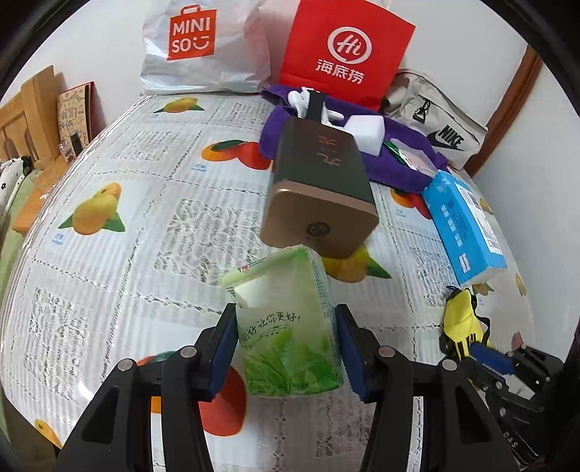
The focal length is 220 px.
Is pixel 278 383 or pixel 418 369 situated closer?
pixel 418 369

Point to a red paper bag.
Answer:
(344, 51)

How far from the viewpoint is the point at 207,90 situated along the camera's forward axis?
0.31 metres

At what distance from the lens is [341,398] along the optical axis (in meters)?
0.13

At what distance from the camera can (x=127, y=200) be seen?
0.17m

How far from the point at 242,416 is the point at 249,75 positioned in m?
0.46

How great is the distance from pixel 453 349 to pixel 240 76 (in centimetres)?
49.1

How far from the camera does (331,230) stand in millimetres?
161

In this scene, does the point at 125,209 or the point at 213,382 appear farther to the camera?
the point at 125,209

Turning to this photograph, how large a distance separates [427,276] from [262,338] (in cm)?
20.3

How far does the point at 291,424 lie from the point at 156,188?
225 millimetres

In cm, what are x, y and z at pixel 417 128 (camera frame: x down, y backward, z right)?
(-28.8, -39.3, 30.6)

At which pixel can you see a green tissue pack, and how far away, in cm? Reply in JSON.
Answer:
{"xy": [290, 327], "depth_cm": 9.8}

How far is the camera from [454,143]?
0.40 m

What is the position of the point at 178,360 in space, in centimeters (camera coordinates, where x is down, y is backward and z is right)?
(4.0, -6.8, -4.0)

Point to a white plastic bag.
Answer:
(203, 47)

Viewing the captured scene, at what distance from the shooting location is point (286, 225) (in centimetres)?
15.9

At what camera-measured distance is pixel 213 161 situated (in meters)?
0.22

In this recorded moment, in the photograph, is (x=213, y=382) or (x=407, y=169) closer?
(x=213, y=382)

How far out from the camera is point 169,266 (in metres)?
0.15

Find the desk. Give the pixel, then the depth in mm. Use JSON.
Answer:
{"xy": [152, 203], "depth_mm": 172}
